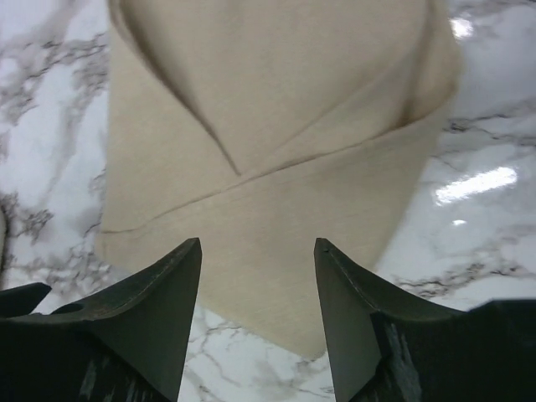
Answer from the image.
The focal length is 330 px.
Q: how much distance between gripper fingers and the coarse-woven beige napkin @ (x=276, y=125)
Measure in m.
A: 0.113
